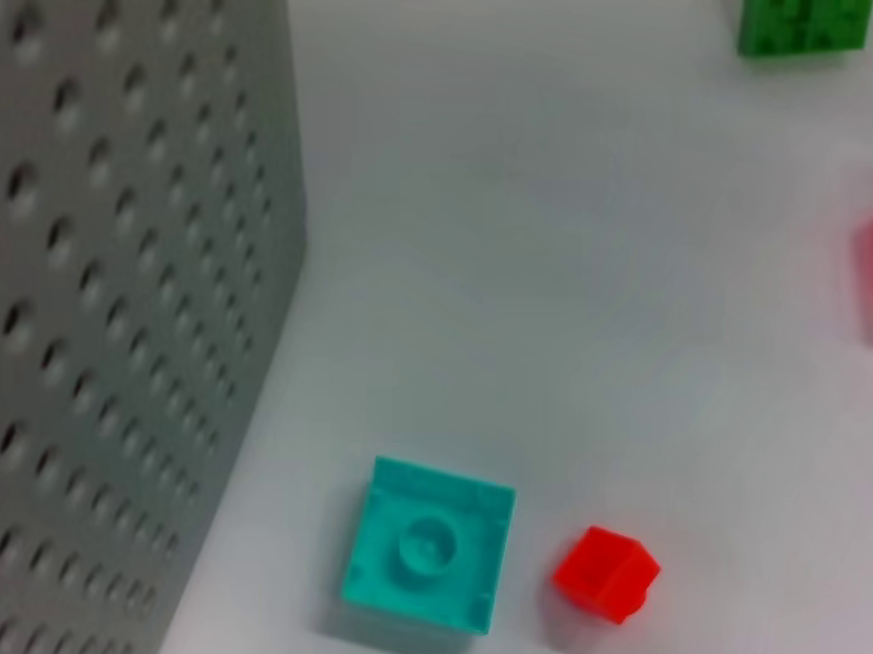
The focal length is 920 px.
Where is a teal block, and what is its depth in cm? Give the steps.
Location: (431, 535)
Endpoints: (413, 617), (449, 474)
Apparent span = sqrt((449 - 413)^2 + (617 - 474)^2) = 147 px
Physical span ≈ 3.1 cm
Distance from the camera = focal length * physical span / apparent span = 920 * 3.1 / 147 = 19.4 cm
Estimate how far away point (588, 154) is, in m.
0.240
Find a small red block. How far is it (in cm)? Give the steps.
Location: (608, 571)
Endpoints: (568, 554), (645, 592)
Apparent span = sqrt((645 - 568)^2 + (592 - 554)^2) = 86 px
Physical span ≈ 1.8 cm
Distance from the camera = focal length * physical span / apparent span = 920 * 1.8 / 86 = 19.3 cm
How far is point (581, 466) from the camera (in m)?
0.213
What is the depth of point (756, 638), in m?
0.200
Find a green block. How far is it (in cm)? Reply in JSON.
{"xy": [777, 26], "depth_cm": 24.4}
